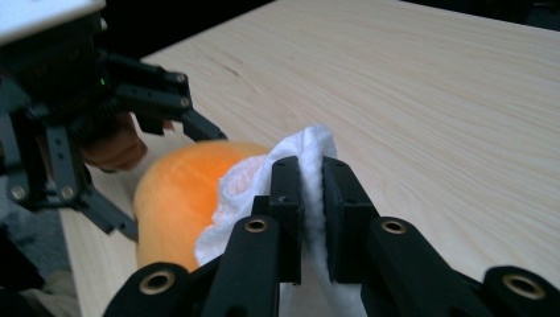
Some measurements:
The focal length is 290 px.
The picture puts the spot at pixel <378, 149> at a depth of 27.7 cm.
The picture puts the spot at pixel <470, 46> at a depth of 37.5 cm.
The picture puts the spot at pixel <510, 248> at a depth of 19.5 cm.
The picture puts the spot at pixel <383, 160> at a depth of 26.7 cm.
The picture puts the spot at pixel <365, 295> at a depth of 7.2 cm.
